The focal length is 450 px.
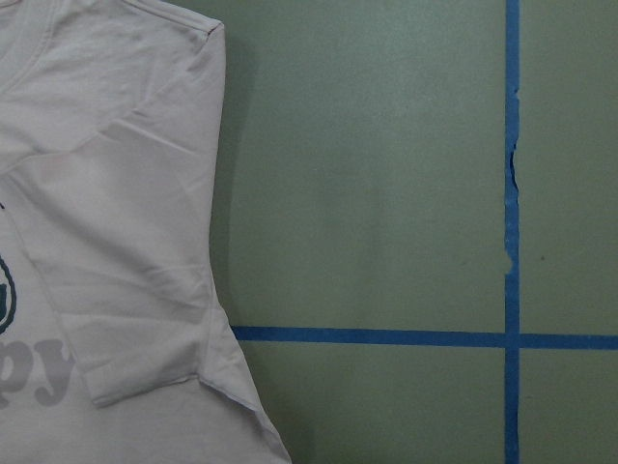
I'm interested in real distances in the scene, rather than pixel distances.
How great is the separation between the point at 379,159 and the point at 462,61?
3.70 inches

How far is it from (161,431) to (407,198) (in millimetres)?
230

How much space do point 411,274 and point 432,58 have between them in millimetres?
155

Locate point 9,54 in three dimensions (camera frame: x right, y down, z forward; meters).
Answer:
(-0.219, -0.128, 0.322)

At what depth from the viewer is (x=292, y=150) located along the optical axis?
31.6 centimetres

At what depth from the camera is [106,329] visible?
302 millimetres

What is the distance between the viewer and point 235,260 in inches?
12.22

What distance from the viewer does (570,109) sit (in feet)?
1.042

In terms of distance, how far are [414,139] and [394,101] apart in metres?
0.031

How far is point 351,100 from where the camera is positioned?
319 millimetres

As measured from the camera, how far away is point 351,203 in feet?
1.027

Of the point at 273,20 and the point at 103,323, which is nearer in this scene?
the point at 103,323

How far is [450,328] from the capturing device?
30.6 centimetres

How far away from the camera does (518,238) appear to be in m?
0.310

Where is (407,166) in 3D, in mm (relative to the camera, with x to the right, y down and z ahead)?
(68, -45, 315)

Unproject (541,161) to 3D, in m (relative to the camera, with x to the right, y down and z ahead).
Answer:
(0.163, -0.048, 0.315)

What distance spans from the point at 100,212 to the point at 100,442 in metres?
0.154

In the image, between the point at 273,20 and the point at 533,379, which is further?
the point at 273,20

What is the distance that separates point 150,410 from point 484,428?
0.225 m

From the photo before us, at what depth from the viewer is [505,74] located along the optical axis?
320 millimetres
